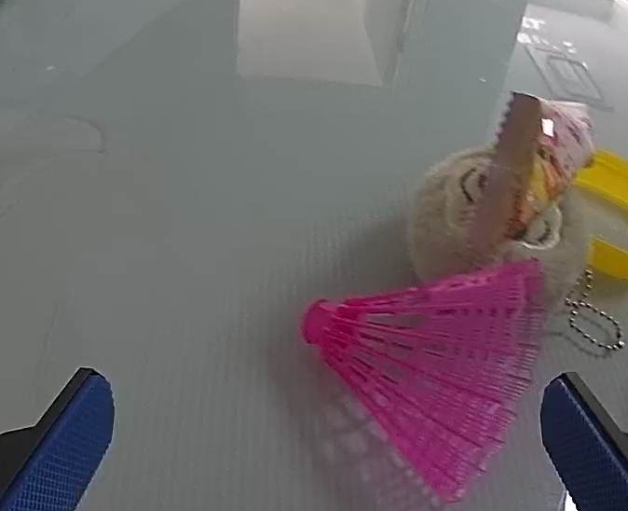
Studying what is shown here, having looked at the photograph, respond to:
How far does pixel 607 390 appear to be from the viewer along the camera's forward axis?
0.185 metres

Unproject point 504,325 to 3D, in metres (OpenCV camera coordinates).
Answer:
(0.049, 0.018, 0.141)

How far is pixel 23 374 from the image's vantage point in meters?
0.168

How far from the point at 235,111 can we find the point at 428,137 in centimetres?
9.8

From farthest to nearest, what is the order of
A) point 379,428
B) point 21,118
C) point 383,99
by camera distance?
point 383,99 > point 21,118 > point 379,428

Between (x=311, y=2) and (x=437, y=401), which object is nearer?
(x=437, y=401)

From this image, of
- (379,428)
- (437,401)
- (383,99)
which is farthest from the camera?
(383,99)

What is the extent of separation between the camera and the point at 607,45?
0.411 m

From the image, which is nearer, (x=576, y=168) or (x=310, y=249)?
(x=576, y=168)

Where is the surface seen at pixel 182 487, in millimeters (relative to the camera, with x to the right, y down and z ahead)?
(-38, 67, 152)

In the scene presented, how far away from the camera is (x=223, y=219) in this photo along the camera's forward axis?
0.226 m

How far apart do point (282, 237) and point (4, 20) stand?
282 millimetres

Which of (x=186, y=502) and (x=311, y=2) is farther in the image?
(x=311, y=2)

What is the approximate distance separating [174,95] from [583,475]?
25.9 centimetres

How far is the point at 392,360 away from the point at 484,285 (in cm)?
3.3

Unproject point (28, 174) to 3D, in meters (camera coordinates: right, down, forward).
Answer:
(-0.128, -0.034, 0.231)

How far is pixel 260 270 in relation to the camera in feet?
0.686

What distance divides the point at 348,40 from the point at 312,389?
24.6 centimetres

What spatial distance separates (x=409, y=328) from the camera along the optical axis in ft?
0.508

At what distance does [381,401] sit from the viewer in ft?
0.519

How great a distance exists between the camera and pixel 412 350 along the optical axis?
15.4 centimetres

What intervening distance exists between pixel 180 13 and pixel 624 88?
1.048 ft

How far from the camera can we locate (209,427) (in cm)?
16.6
